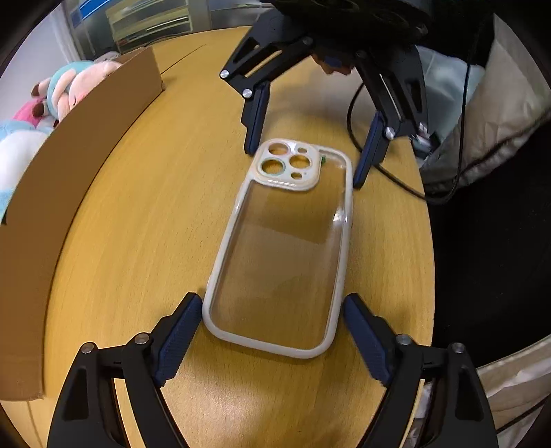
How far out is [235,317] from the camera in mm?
117

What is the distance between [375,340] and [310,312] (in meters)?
0.052

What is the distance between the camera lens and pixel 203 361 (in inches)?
4.18

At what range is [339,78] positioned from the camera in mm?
245

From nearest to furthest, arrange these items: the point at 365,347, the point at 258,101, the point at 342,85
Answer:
the point at 365,347 < the point at 258,101 < the point at 342,85

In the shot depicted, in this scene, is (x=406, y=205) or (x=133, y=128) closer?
(x=406, y=205)

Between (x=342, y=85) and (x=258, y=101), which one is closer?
(x=258, y=101)

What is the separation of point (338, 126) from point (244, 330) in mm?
202

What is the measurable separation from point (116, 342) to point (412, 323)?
0.208 metres

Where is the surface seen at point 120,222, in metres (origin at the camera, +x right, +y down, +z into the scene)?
(-0.124, -0.011, 0.141)

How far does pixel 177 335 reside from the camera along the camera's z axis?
7.4 cm

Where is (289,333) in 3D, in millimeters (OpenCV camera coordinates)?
(10, 57, 114)

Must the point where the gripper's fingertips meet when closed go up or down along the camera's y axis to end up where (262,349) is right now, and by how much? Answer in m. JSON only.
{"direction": "down", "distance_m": 0.028}

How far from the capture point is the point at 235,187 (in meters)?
0.155

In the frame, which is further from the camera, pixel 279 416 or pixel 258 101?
pixel 258 101

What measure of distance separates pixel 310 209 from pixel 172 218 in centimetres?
10.0

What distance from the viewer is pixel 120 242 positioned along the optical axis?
0.440 feet

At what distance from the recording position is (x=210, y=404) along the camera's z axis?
9.4 centimetres

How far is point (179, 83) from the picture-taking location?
0.234 meters

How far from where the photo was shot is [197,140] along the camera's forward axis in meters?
0.176

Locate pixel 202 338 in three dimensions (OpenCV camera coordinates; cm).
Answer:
(-4.2, 6.1, 11.2)

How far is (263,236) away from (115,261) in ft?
0.375

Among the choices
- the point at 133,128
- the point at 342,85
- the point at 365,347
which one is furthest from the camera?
the point at 342,85

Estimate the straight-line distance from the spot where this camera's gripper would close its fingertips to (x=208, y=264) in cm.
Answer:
4.4

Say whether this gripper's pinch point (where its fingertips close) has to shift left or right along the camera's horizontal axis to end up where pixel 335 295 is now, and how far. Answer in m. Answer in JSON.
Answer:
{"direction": "right", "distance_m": 0.038}

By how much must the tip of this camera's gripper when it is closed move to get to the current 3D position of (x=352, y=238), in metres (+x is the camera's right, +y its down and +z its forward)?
(0.056, -0.033, 0.010)

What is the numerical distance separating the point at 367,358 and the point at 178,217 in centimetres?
14.5
